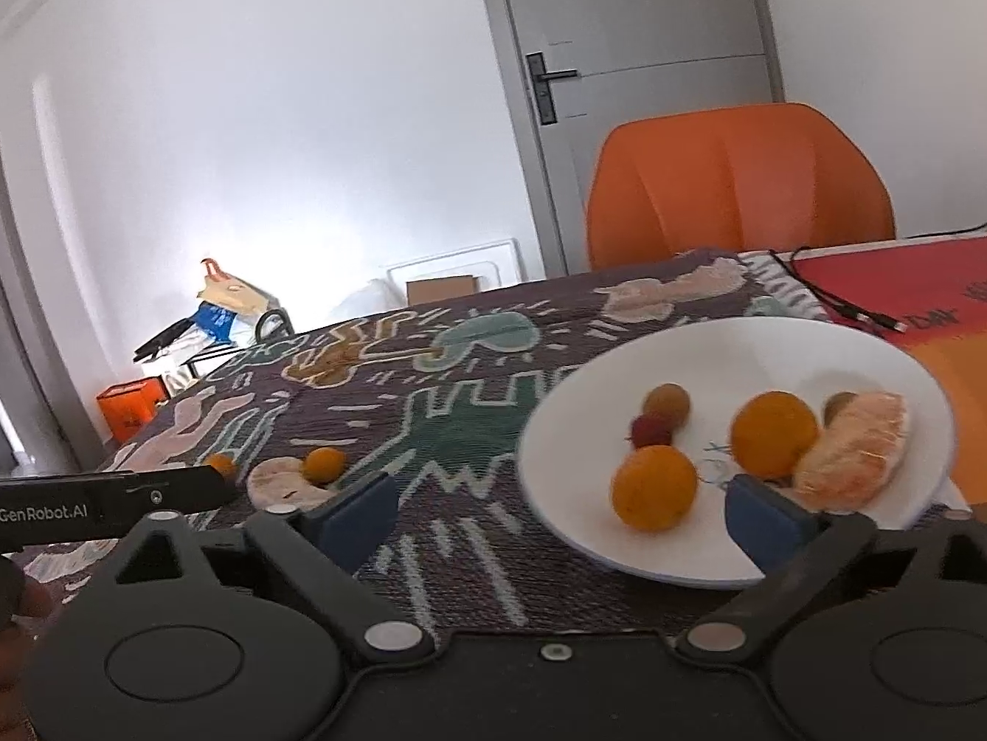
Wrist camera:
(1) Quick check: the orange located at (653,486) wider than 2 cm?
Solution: yes
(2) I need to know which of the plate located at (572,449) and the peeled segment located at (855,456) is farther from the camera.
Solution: That would be the plate.
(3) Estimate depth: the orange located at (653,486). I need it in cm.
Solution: 22.1 cm or so.
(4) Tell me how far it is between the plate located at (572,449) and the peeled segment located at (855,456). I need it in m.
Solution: I'd say 0.137 m.
